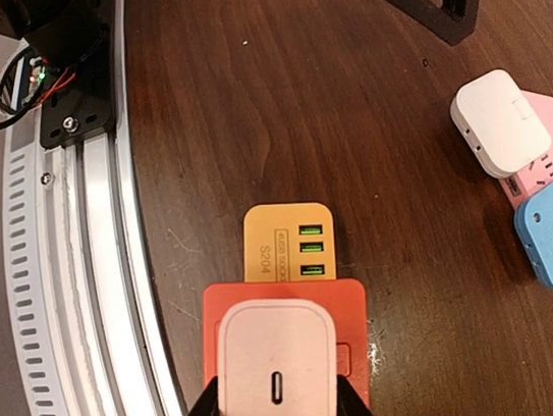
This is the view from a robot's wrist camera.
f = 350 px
The point at (375,202) appears at a camera distance of 221 mm.
For the point at (254,361) versus the point at (374,313), closer to the camera is the point at (254,361).
The point at (536,4) is at a depth of 275 mm.
The photo places the point at (487,381) at a depth of 185 mm.
In this image, the depth of the point at (452,114) is roughly 204 mm.
Looking through the camera, the point at (228,238) is about 218 mm away.
